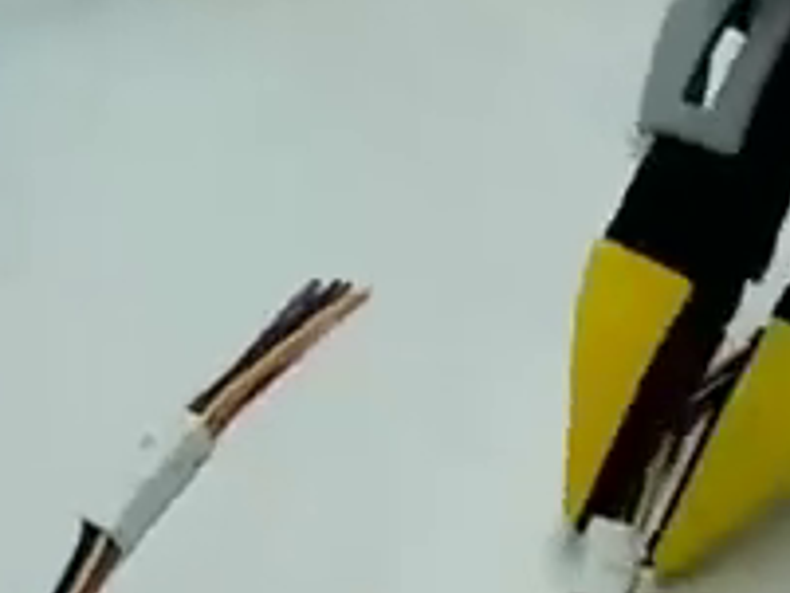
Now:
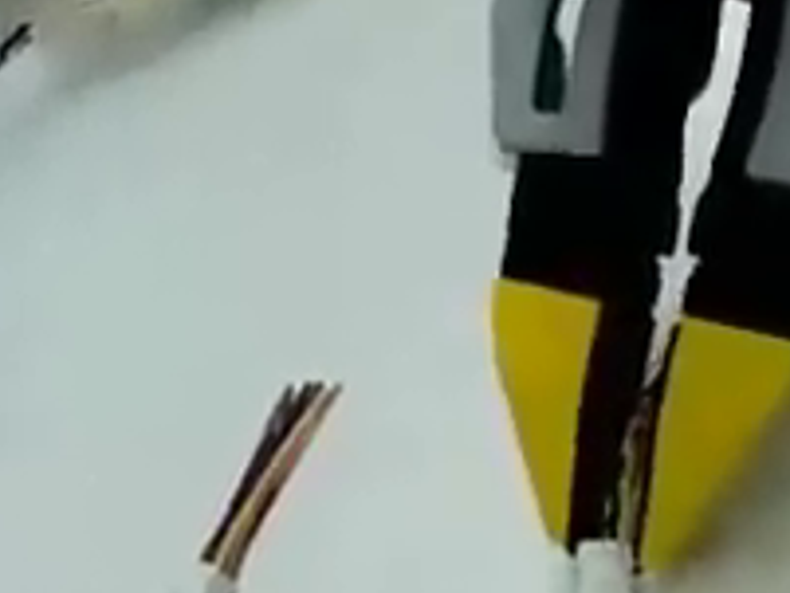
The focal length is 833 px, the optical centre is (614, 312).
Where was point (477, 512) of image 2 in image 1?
[487, 452]
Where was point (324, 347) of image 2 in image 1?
[354, 255]
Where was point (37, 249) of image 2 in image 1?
[85, 86]
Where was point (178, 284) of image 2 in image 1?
[225, 159]
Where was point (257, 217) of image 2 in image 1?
[321, 123]
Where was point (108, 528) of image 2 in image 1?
[90, 360]
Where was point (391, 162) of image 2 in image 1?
[468, 114]
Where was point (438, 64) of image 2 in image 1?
[533, 43]
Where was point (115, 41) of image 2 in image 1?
out of view
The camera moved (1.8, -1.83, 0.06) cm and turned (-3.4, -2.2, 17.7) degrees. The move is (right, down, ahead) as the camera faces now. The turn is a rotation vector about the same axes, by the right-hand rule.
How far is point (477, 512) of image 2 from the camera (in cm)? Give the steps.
Same point in image 1: (487, 452)
Lens distortion: small
Corrected for the turn = (487, 452) rotated by (3.4, 2.2, -17.7) degrees = (560, 428)
Shift in y = 428 − 512 = -84 px
Pixels from centre = 428 − 312 = 116 px
Depth = (focal length × move down − pixels from centre × move ahead) ÷ shift = (833 × (-1.83) − 116 × 0.06) ÷ (-84) = (-1524.39 − 6.96) ÷ (-84) = -1531.35 ÷ (-84) = 18.2 cm
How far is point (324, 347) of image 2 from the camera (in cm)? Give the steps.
Same point in image 1: (354, 255)
Lens distortion: too large to triangulate
Depth by eye ≈ 23.3 cm
